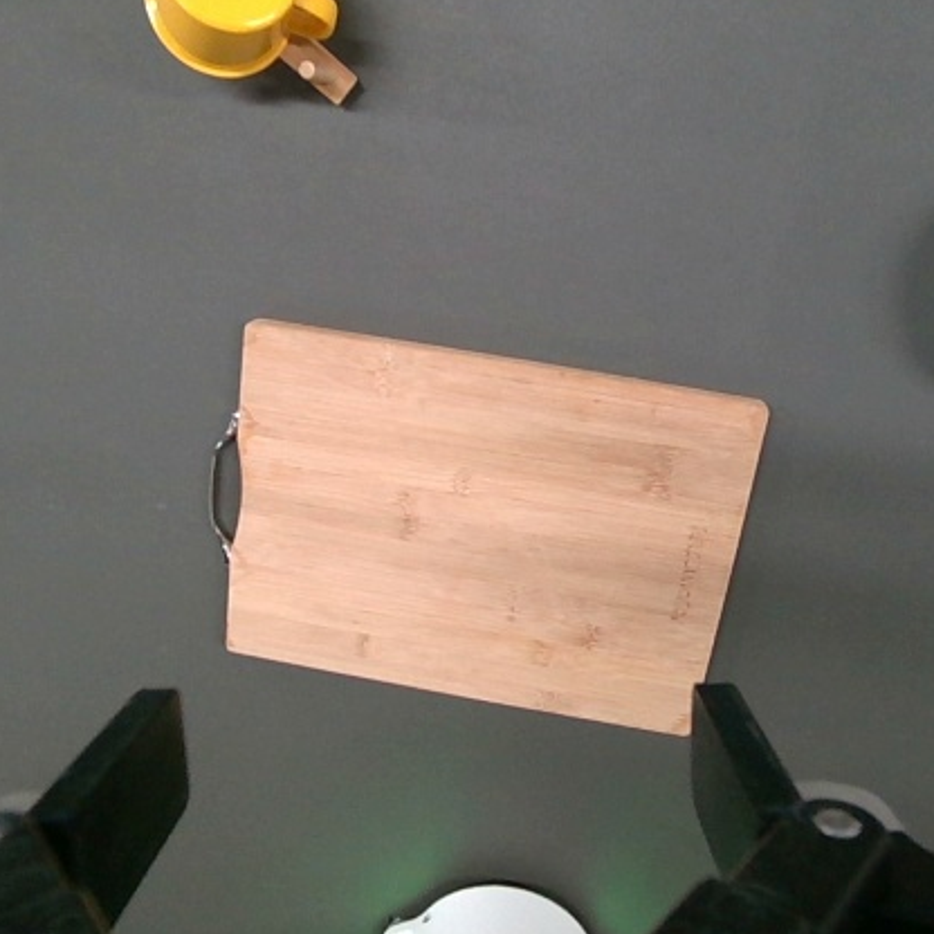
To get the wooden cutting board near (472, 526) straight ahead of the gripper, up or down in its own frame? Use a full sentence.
To aim directly at the wooden cutting board near (472, 526), the end effector must shift, in its own frame, down.
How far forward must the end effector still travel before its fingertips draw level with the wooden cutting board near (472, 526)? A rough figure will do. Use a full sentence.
To be level with the wooden cutting board near (472, 526), the gripper must still advance 40 cm.
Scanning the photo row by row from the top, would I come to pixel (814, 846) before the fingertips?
No.
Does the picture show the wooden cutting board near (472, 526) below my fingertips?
No.
